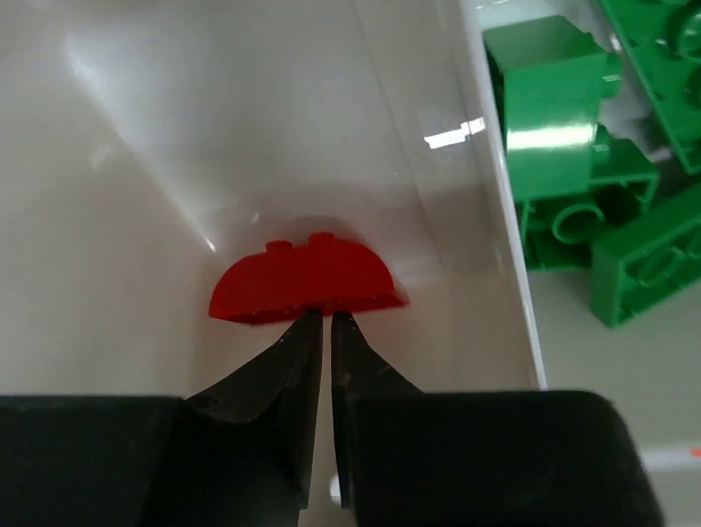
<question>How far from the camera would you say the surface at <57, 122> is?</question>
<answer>11.5 cm</answer>
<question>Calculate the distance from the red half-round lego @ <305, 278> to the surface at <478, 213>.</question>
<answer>6.1 cm</answer>
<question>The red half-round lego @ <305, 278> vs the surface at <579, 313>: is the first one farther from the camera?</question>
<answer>yes</answer>
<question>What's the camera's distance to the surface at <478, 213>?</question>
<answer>14.6 cm</answer>
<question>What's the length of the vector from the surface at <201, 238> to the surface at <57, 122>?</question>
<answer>6.0 cm</answer>
